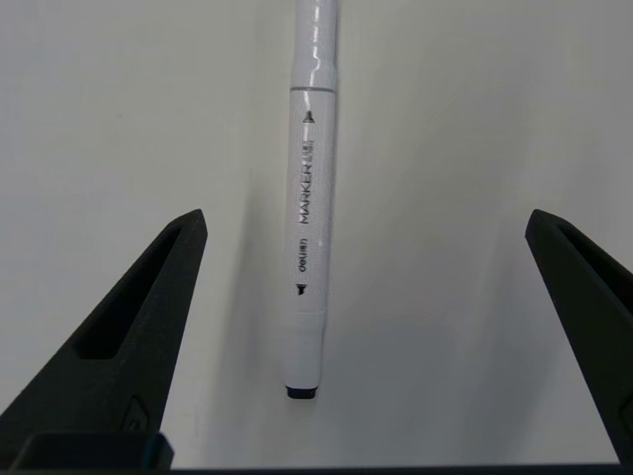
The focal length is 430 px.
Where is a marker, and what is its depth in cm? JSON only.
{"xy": [308, 218], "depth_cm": 15.4}
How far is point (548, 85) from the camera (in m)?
0.15
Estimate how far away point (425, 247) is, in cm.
16.9
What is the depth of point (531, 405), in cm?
17.7
